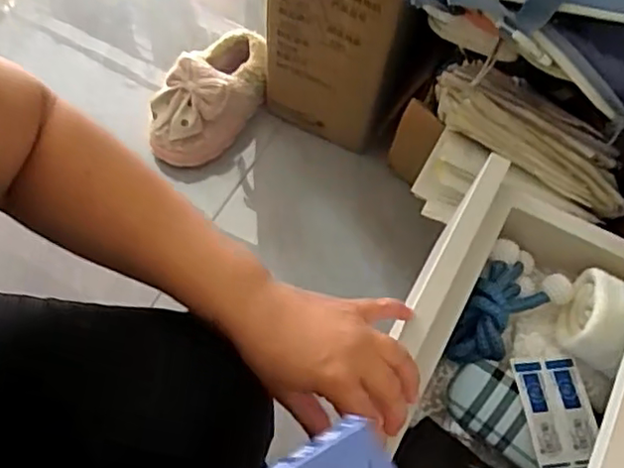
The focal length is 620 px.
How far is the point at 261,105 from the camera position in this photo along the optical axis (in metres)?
1.019

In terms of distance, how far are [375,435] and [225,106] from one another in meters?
0.663

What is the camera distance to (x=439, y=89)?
2.375ft

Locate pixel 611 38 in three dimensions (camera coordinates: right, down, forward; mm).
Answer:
(289, -189, 613)

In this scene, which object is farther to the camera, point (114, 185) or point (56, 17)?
point (56, 17)

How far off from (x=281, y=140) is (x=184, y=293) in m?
0.602

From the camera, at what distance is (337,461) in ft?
1.060

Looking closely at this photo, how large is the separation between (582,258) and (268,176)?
51.2 centimetres

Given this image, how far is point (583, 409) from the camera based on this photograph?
0.497m

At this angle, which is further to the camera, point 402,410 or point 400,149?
point 400,149

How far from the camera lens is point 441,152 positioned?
716mm

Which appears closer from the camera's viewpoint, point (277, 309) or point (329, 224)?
point (277, 309)

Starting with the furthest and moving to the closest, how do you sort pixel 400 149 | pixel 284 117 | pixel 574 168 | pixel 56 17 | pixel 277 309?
pixel 56 17 > pixel 284 117 > pixel 400 149 > pixel 574 168 > pixel 277 309

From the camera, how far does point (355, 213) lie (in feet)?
2.956

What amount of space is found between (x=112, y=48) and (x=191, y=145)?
0.368 metres

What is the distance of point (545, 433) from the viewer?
48.4 centimetres

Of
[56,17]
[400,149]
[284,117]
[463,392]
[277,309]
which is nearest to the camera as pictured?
[277,309]

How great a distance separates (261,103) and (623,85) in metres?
0.581

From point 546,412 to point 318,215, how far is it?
0.464 metres

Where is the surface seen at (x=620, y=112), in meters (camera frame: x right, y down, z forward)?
(0.281, -0.111, 0.580)

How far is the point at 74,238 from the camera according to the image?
16.12 inches

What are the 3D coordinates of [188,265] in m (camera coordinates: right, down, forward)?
(-0.078, 0.020, 0.387)

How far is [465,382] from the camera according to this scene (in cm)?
50.8
